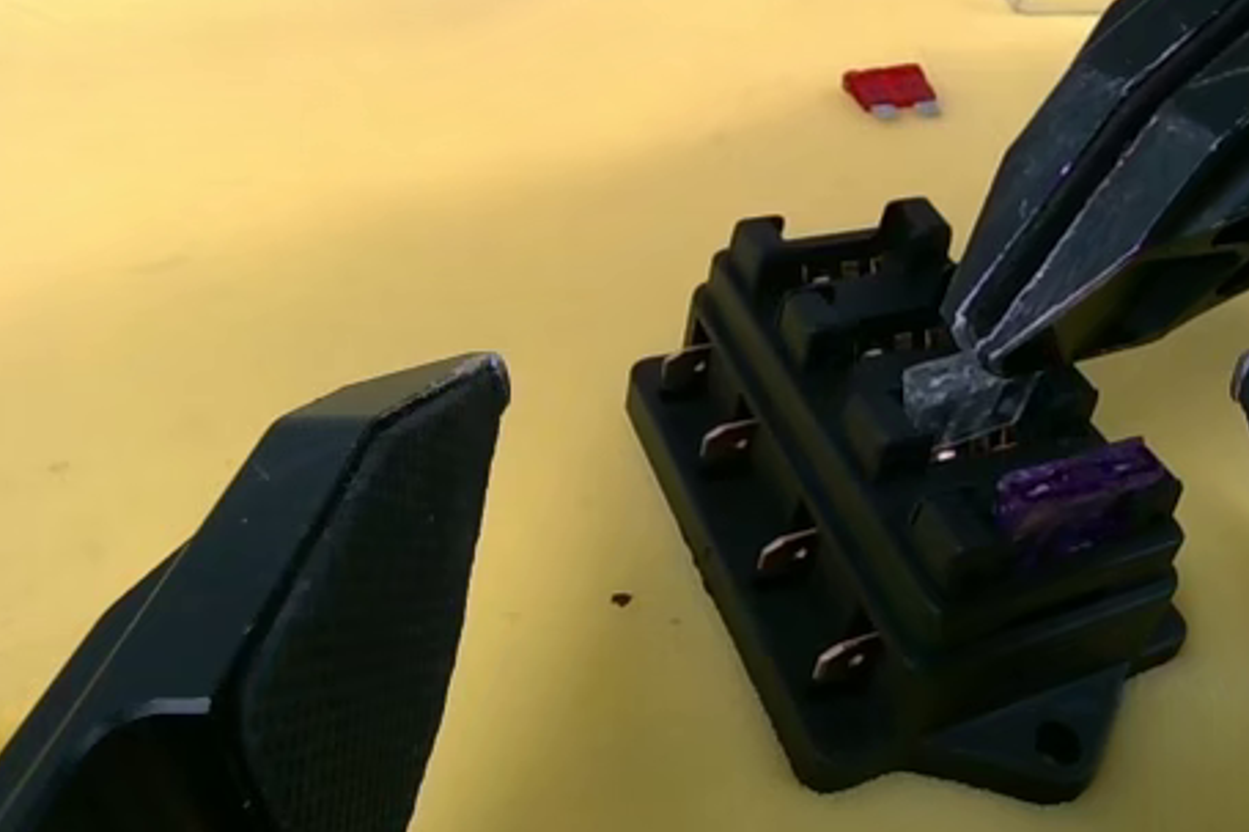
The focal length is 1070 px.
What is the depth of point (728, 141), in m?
0.240
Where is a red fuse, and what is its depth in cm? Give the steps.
Location: (879, 91)
Opposite edges: (853, 96), (929, 88)
Size in the image = sqrt((929 - 853)^2 + (96 - 88)^2) = 76 px
Real size: about 1.9 cm
Distance from the camera = focal length * real size / size in the image = 1070 * 1.9 / 76 = 26.8 cm
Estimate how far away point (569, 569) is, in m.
0.141
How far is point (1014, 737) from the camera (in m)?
0.115
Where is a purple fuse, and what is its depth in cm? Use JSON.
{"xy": [1058, 509], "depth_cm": 10.6}
